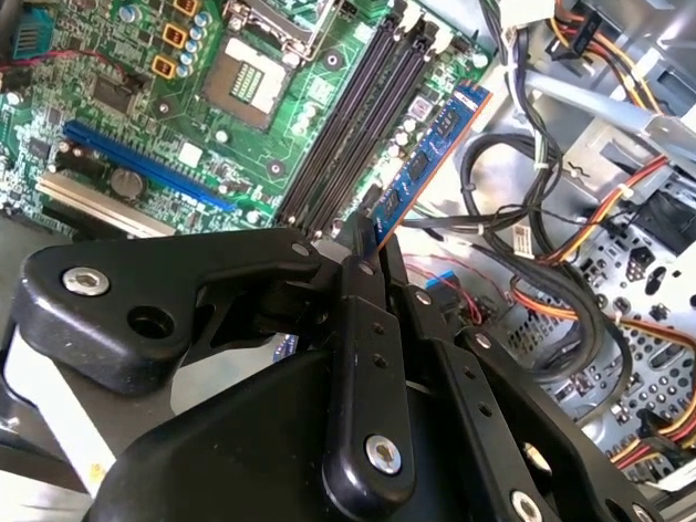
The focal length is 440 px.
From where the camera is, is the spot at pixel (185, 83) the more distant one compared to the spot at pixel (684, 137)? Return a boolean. True
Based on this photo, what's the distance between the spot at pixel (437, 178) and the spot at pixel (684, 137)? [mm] About 167 millimeters apart.
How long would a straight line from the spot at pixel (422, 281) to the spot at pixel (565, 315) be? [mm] It comes to 97 millimeters.
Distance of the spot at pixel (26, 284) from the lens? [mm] 63 millimeters or so.
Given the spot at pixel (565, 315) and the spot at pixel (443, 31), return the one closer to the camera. The spot at pixel (443, 31).
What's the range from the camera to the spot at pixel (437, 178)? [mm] About 301 millimeters from the camera.
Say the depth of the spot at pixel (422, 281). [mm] Somewhere near 320 millimeters.
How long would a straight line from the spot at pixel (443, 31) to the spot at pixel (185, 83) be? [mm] 151 millimeters
